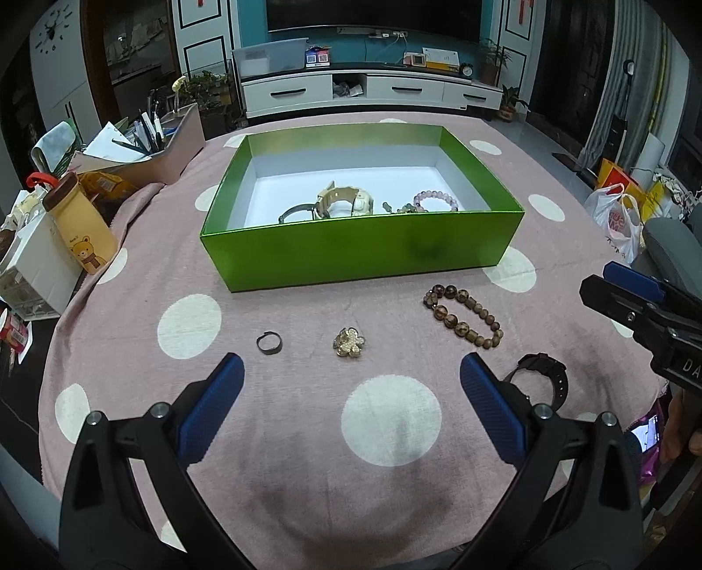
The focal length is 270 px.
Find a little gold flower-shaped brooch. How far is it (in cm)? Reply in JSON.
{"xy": [349, 343], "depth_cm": 19.5}
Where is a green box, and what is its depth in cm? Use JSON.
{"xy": [384, 244], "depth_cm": 21.2}
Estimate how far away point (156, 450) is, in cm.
4.5
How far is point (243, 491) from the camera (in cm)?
13.2
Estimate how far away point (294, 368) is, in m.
0.194
